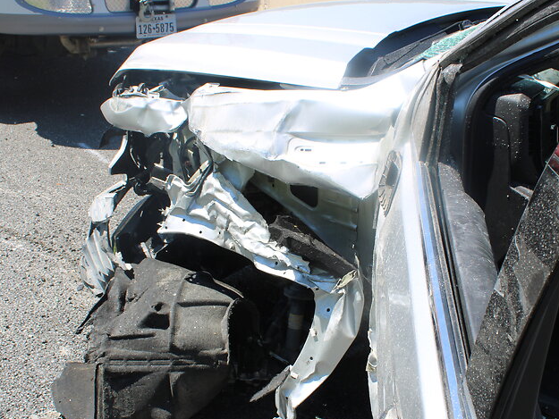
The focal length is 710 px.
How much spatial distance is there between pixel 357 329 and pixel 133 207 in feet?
5.04

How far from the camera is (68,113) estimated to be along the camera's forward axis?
5956mm

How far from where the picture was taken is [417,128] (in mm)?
1911

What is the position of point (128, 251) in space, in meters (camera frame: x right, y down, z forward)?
(-0.68, 0.19, 3.22)

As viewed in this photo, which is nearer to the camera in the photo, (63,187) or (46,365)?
(46,365)

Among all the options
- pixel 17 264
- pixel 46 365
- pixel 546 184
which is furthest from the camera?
pixel 17 264

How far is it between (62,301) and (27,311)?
158 mm

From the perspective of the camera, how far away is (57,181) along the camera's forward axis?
4.63 metres

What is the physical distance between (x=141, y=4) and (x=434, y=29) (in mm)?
3093

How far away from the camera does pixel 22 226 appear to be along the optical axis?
4058 millimetres

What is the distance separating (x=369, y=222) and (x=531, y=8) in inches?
31.2

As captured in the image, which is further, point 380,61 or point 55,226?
point 55,226

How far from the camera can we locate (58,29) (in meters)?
5.25

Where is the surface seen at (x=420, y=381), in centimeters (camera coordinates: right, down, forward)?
(25, 30, 123)

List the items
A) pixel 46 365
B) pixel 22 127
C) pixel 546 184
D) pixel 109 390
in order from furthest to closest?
pixel 22 127 > pixel 46 365 > pixel 109 390 > pixel 546 184

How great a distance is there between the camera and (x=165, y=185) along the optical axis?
10.1ft

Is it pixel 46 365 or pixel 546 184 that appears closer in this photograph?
pixel 546 184

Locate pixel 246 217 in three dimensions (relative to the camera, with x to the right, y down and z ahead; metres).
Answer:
(-0.11, 0.03, 2.49)

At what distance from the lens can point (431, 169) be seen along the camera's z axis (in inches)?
71.0

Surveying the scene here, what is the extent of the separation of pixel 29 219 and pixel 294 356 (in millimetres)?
2251

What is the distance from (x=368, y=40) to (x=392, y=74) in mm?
497

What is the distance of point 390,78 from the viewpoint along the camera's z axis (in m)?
2.17

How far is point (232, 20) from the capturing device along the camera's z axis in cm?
338
